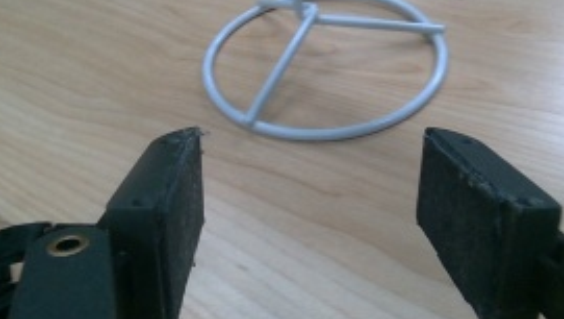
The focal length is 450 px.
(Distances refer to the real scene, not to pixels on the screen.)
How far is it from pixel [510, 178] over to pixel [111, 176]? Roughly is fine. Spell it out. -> Eighteen centimetres.
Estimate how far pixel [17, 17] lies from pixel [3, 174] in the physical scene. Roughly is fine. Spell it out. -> Seventeen centimetres.
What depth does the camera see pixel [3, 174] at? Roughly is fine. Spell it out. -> Twenty-three centimetres.
